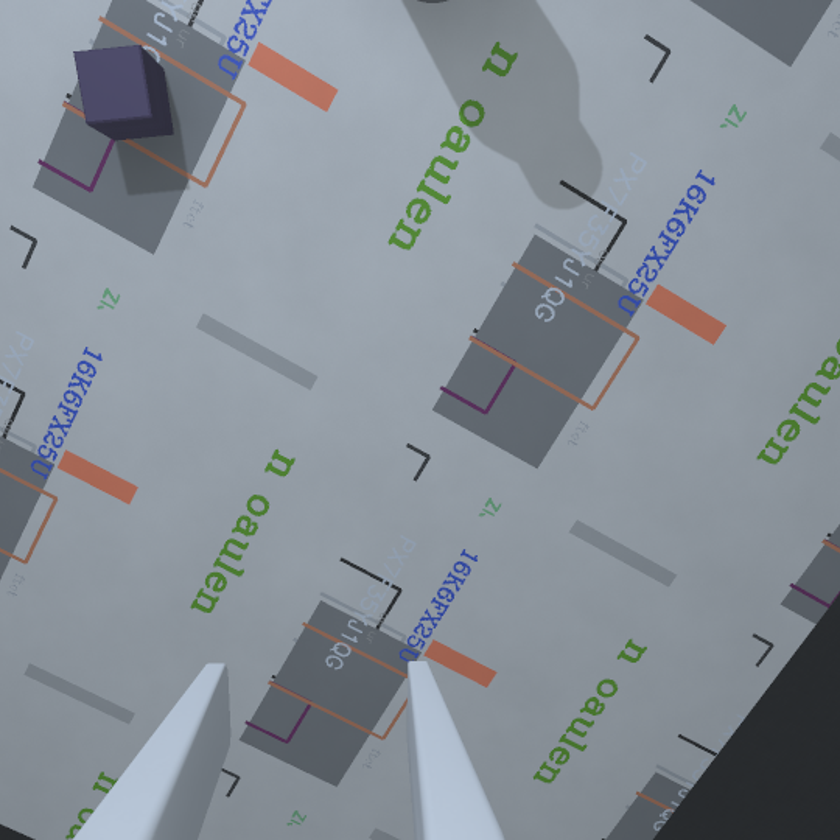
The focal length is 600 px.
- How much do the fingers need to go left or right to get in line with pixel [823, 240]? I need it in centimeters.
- My estimate is 25.2 cm to the right.
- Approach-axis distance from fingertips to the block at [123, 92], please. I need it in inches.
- Roughly 8.3 in ahead of the tips.
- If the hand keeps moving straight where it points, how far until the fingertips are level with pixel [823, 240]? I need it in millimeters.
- Roughly 233 mm.
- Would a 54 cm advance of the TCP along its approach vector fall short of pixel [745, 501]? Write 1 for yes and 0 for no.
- 0
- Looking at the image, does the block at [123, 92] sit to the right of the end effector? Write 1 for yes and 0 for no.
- 0
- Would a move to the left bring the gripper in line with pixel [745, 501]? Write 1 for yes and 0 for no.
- 0
